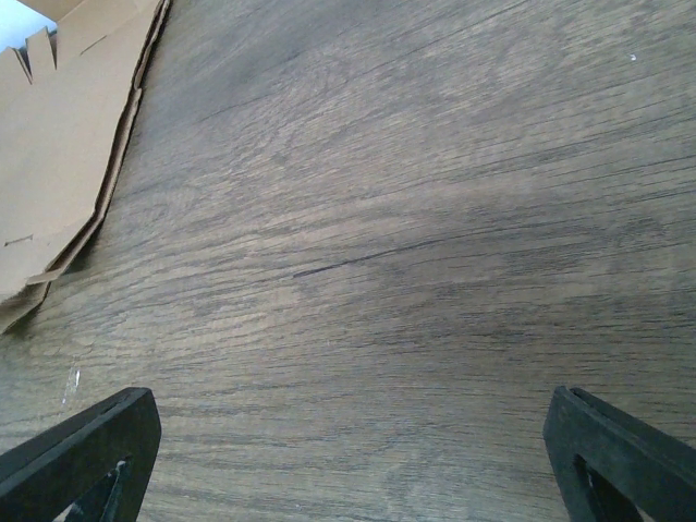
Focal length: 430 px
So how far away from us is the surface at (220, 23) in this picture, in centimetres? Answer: 35.2 centimetres.
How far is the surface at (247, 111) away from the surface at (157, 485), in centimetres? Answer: 22.9 centimetres.
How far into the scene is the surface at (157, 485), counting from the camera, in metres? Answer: 0.217 metres.
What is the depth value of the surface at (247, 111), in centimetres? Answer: 28.5 centimetres.
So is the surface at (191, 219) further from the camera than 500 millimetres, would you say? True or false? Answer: False.
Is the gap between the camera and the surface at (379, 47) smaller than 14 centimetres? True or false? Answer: False.
